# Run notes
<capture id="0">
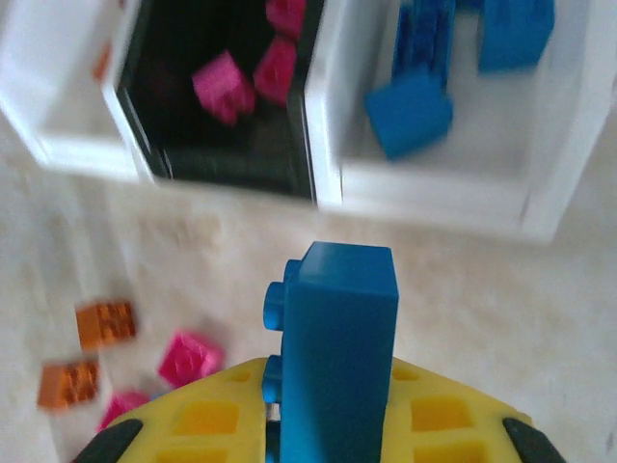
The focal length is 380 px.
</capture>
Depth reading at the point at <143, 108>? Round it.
9 in.
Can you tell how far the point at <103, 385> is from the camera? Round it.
11 in.
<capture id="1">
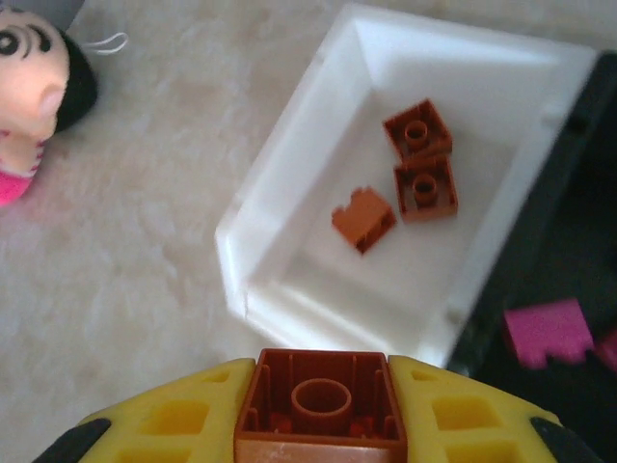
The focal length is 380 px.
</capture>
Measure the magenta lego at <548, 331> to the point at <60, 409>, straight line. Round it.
13 in.
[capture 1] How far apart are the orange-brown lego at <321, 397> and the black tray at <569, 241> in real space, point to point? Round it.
7 in.
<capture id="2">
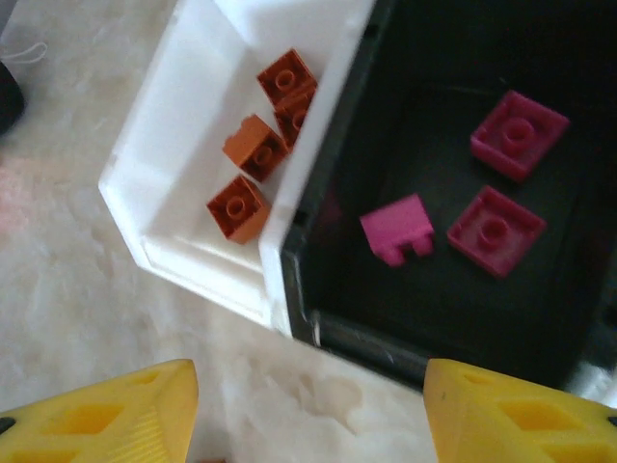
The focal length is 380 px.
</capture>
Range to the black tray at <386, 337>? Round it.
7 in.
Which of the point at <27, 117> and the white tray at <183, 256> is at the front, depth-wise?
The white tray at <183, 256>.
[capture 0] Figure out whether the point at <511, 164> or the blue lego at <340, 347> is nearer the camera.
The blue lego at <340, 347>.
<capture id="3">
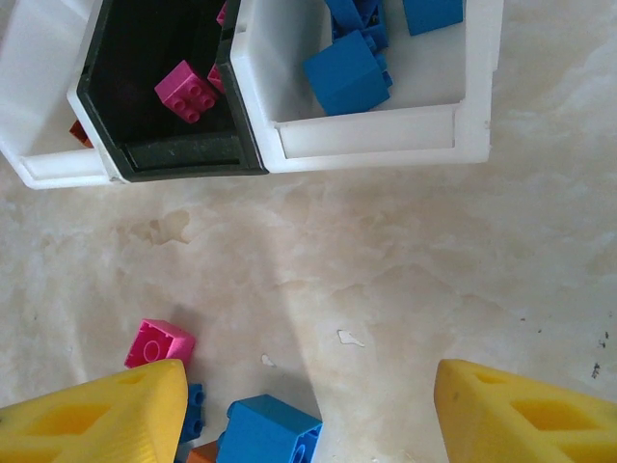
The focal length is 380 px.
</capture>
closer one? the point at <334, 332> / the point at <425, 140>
The point at <425, 140>.
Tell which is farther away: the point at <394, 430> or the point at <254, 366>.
The point at <254, 366>.
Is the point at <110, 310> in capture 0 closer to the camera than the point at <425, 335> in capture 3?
Nope.
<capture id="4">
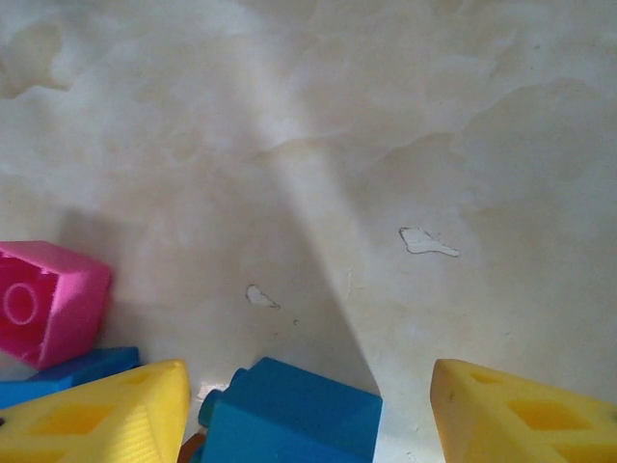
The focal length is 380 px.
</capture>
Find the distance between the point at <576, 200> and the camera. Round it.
4 in.
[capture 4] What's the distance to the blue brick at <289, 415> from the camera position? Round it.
4 in.
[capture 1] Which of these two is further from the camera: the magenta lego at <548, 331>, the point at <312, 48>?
The point at <312, 48>.
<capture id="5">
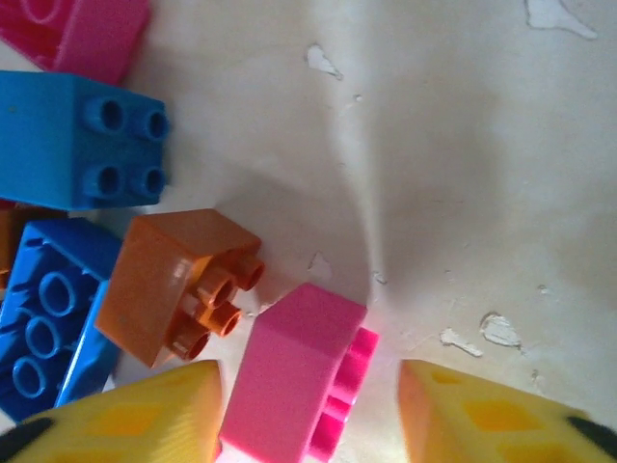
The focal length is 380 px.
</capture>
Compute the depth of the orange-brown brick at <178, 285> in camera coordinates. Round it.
3 in.
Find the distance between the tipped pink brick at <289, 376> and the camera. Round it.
3 in.
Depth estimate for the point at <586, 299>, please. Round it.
3 in.
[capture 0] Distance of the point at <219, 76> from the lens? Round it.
10 in.
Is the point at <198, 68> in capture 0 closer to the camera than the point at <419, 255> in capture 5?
Nope.
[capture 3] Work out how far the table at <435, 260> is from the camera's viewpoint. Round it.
8 in.
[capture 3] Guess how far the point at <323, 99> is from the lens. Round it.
9 in.
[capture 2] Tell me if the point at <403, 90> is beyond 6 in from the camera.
Yep.
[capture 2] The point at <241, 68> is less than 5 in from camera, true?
Nope.
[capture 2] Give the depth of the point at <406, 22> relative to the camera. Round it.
7 in.
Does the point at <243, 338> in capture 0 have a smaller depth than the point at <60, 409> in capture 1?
Yep.
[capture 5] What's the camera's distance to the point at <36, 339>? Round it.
5 in.
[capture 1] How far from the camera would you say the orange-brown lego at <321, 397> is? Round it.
3 in.
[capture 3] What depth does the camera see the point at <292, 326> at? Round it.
9 in.
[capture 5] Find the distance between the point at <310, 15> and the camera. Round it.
4 in.
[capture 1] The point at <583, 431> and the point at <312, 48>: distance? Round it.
12 in.
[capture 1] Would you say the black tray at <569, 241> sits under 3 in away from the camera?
Nope.
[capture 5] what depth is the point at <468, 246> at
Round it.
4 in.
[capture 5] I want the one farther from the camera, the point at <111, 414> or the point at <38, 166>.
The point at <38, 166>.
